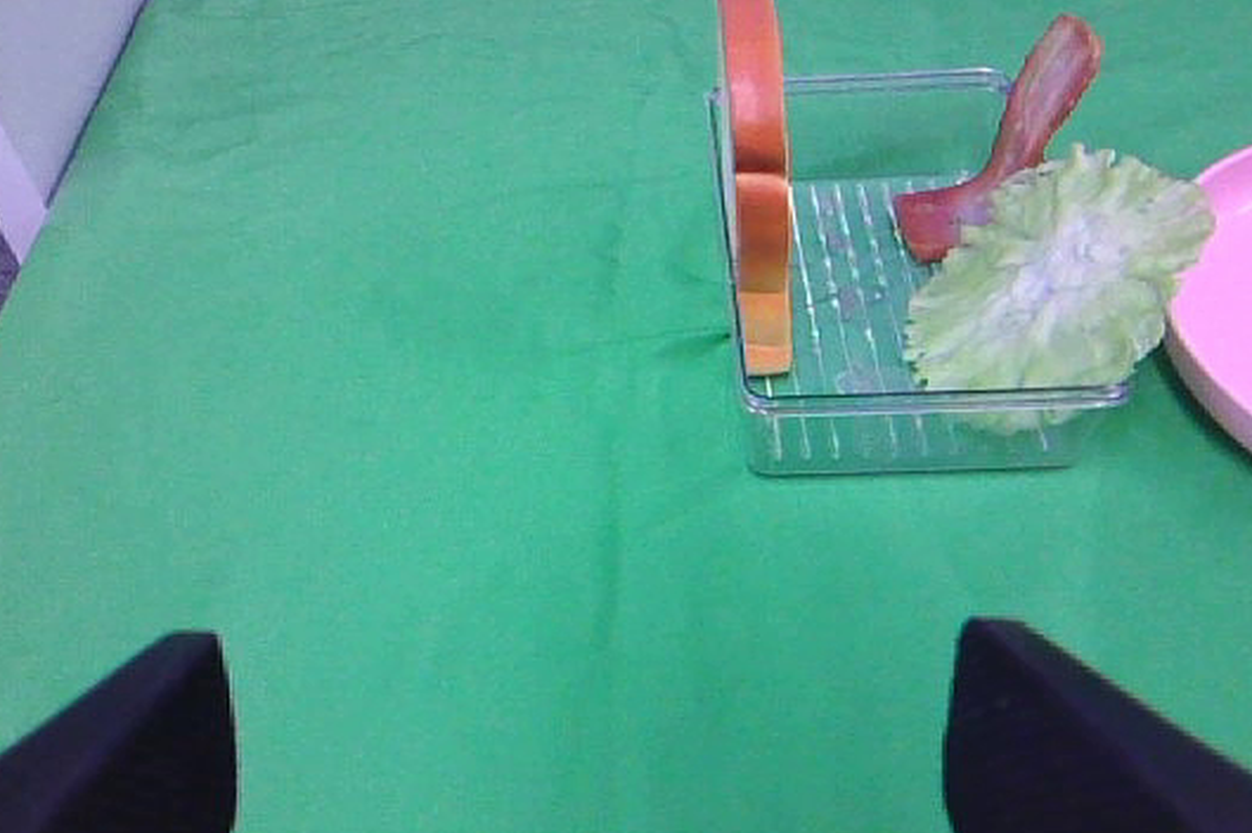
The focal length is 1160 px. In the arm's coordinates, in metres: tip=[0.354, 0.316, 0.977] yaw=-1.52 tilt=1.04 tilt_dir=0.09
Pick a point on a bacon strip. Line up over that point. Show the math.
Bacon strip: pixel (1028, 110)
Where the gripper would land: below the image
Error right in the image ≈ 0.175 m
Error up in the image ≈ 0.342 m
Image right, in the arm's axes = (cos(yaw), sin(yaw)) = (cos(-1.52), sin(-1.52)) = (0.051, -0.999)
Image up, in the arm's axes = (-sin(yaw), cos(yaw)) = (0.999, 0.051)
Move = error right × image right + error up × image up = 0.175 × (0.051, -0.999) + 0.342 × (0.999, 0.051) = (0.351, -0.157) m
Goal = tip + move = (0.354, 0.316) + (0.351, -0.157) = (0.705, 0.159) m
Distance to move = √(0.351² + (-0.157)²) = 0.385 m
Lined up before moving (within 0.02 m)? 0.385 ≥ 0.02, so no
